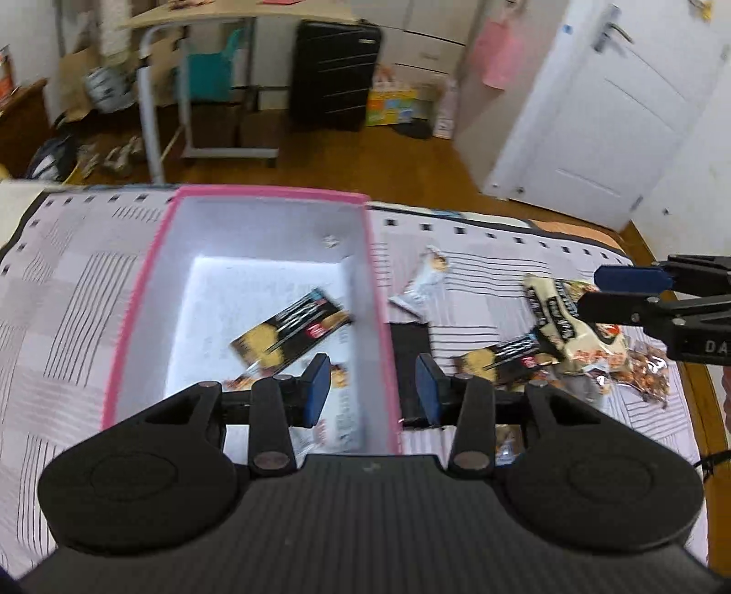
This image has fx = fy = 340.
The camera is separated from the white door at (607, 105) by 1.02 m.
Of the cream snack bag at (567, 322) and the pink-rimmed white box at (155, 273), the camera is farther from the cream snack bag.
The distance between the camera and the black suitcase at (336, 73) comes out to 1.26 m.
In camera coordinates, the point at (324, 272) has a depth of 0.42 m.
